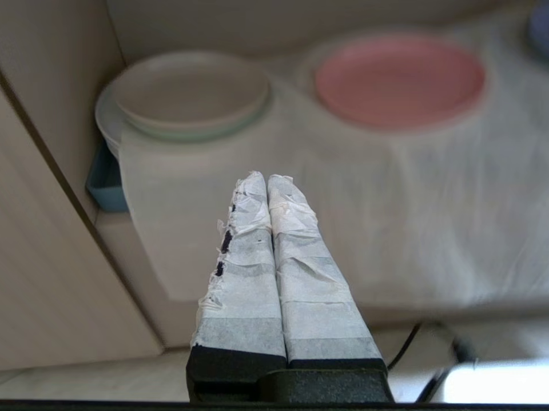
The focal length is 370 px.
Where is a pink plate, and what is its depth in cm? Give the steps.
Location: (401, 80)
Edge pixels: (316, 87), (484, 75)
Apparent span = √((484 − 316)² + (87 − 75)²) = 168 px
True span ≈ 20.1 cm
Distance = focal length × true span / apparent span = 370 × 20.1 / 168 = 44.3 cm
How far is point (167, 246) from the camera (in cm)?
47.6
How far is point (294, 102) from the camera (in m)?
0.475
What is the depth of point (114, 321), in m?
0.587
